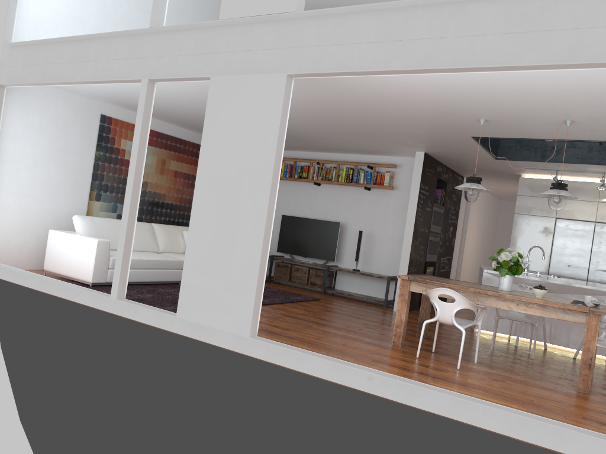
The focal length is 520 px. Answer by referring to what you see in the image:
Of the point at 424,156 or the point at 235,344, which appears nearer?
the point at 235,344

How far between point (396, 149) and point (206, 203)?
4557 mm

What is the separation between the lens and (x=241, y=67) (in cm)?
448

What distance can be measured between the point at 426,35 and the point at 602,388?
143 inches

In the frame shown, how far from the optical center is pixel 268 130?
164 inches

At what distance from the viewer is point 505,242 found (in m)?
13.2

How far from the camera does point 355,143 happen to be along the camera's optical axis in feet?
27.0

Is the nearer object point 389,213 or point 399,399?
point 399,399

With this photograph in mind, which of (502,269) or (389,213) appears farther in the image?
(389,213)

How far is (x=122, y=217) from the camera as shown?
495 cm

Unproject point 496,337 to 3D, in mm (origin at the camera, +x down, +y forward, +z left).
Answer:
(1474, 7009, -2581)

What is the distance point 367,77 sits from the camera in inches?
186

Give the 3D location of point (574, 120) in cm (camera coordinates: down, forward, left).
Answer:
(-105, 518, -268)

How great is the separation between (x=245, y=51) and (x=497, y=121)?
284 centimetres

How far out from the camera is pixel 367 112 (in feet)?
19.9

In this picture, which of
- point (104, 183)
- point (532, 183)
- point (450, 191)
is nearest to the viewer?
point (104, 183)

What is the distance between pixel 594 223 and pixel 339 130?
433 centimetres

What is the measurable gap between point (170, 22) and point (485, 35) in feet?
21.5

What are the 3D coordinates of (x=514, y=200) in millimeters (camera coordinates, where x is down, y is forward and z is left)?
(-656, 13079, -5273)

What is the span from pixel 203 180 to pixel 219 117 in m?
0.54

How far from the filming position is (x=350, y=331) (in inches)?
232

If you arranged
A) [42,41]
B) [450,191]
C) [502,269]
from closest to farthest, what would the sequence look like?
[502,269] → [42,41] → [450,191]

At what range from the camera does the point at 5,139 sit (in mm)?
6606
